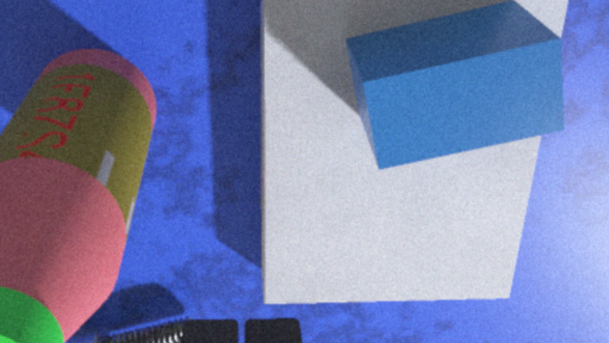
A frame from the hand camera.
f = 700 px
the block at (457, 83) distance from fingertips:
11.0 cm
tool-frame up/down offset to the surface at (378, 48):
up by 2.9 cm
the bottle distance (gripper tips):
6.4 cm
lateral correction for the surface at (378, 48):
right
the surface at (378, 48) approach depth from the jaw tips:
11.0 cm
